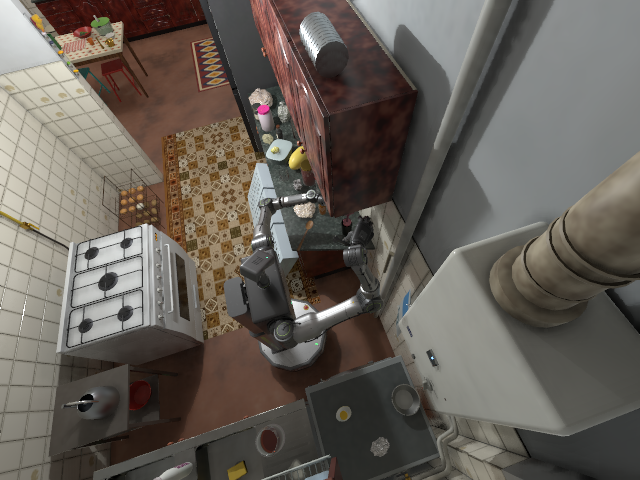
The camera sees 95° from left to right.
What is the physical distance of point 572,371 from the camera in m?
0.49

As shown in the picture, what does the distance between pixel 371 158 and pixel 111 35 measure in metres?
4.85

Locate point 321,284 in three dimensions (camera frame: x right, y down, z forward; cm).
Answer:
(1.5, 44.5, 292.6)

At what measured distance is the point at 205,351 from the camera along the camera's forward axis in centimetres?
270.1

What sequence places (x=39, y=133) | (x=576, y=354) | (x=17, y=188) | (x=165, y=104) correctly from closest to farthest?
(x=576, y=354)
(x=17, y=188)
(x=39, y=133)
(x=165, y=104)

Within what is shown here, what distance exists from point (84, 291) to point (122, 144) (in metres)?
1.77

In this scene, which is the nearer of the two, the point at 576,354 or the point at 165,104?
the point at 576,354

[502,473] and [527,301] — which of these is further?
[502,473]

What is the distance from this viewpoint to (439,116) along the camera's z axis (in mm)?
914

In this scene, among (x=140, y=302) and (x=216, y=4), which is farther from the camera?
(x=216, y=4)

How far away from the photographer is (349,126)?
1.01m

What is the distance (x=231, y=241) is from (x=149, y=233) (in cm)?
95.9

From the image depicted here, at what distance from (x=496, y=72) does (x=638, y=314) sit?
55.4 centimetres

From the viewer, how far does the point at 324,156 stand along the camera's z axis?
1.14 metres

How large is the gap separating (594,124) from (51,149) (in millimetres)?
3799

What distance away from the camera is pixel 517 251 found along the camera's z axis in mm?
554

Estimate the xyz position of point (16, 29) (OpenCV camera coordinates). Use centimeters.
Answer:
(-222.8, -154.5, 214.8)

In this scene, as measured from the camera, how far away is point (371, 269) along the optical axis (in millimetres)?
2453

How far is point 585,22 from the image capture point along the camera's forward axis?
46.6cm

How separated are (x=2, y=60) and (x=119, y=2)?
12.096ft

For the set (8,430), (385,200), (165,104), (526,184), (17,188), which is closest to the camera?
(526,184)

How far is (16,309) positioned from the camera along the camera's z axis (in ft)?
6.49

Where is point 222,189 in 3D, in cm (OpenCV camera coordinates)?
(-119.5, -61.9, 358.6)
